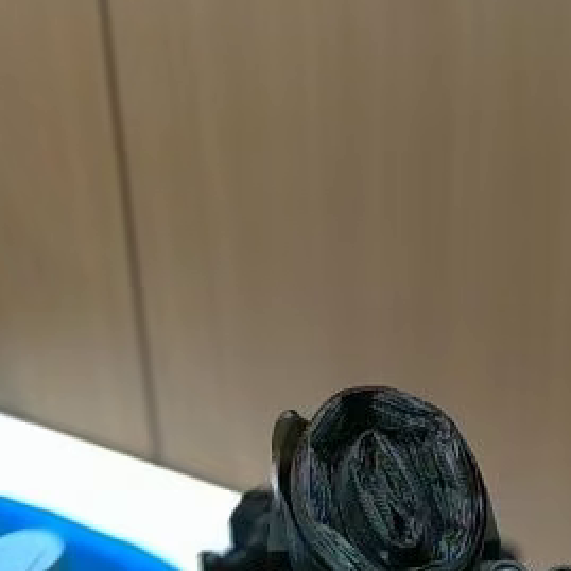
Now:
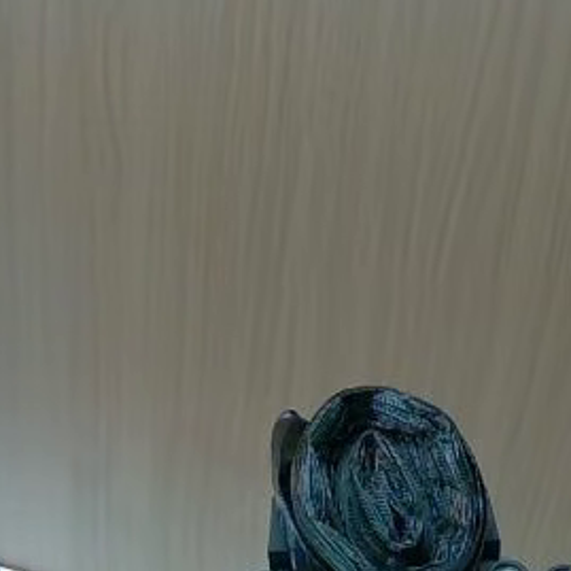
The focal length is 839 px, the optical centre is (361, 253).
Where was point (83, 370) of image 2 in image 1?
[513, 369]
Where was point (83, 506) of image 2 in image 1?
[509, 501]
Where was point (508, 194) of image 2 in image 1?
out of view
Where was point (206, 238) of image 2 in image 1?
out of view
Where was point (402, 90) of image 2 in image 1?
out of view
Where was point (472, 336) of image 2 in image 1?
out of view
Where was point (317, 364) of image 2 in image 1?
out of view
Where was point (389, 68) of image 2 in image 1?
out of view
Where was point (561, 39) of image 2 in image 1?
out of view
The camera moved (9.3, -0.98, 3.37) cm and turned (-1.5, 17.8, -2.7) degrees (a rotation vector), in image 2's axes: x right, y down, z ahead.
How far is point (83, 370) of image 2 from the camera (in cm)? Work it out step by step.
Match in image 1: (513, 369)
Lens distortion: small
With the camera's turn undone = (513, 369) rotated by (1.5, -17.8, 2.7) degrees = (245, 347)
Shift in x = 245 - 83 = 162 px
Pixels from centre = 245 - 361 = -116 px
Depth = (focal length * move right - pixels from centre * move ahead) / shift = (839 * 9.3 - (-116) * 3.37) / 162 = (7802.7 - (-390.92)) / 162 = 8193.62 / 162 = 50.6 cm
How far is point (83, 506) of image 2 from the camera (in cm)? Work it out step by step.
Match in image 1: (509, 501)
Lens distortion: small
With the camera's turn undone = (509, 501) rotated by (1.5, -17.8, 2.7) degrees = (235, 477)
Shift in x = 235 - 83 = 152 px
Pixels from centre = 235 - 361 = -126 px
Depth = (focal length * move right - pixels from centre * move ahead) / shift = (839 * 9.3 - (-126) * 3.37) / 152 = (7802.7 - (-424.62)) / 152 = 8227.32 / 152 = 54.1 cm
